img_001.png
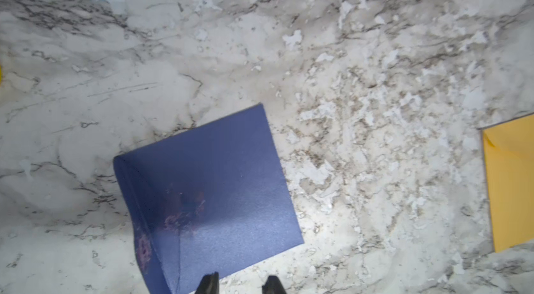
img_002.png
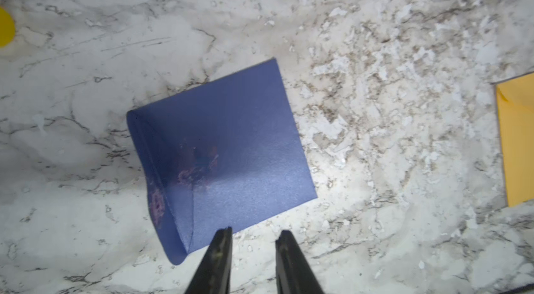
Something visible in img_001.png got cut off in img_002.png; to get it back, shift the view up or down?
Up.

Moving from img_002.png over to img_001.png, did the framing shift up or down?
Up.

